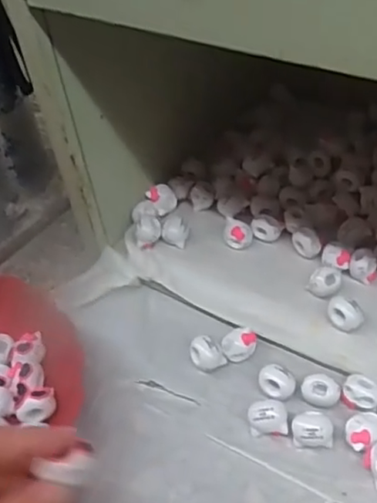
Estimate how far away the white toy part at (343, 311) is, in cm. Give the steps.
Opposite edges: (327, 314), (363, 314)
Real span ≈ 2.6 cm
Span in the image = 363 - 327 = 36 px
Focal length ≈ 610 px
Distance from the camera = focal length * real span / span in the image = 610 * 2.6 / 36 = 44.1 cm
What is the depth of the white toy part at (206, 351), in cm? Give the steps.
Opposite edges: (194, 337), (216, 369)
Real span ≈ 2.8 cm
Span in the image = sqrt((216 - 194)^2 + (369 - 337)^2) = 39 px
Distance from the camera = focal length * real span / span in the image = 610 * 2.8 / 39 = 43.8 cm
